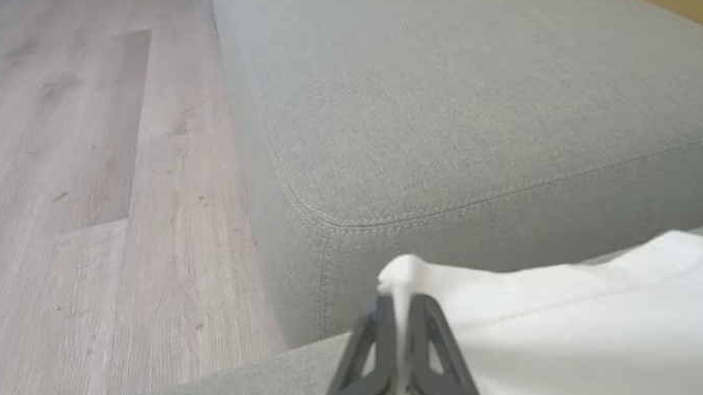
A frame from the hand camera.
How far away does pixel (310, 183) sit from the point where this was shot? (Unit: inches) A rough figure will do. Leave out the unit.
17
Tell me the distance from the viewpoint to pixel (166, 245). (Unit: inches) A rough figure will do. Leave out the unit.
37
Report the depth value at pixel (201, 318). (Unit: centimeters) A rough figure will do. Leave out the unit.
78
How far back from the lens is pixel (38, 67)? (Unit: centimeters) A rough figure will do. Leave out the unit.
183
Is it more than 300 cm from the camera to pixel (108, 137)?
No.
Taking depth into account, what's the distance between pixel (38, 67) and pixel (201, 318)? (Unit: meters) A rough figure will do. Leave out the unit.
1.46
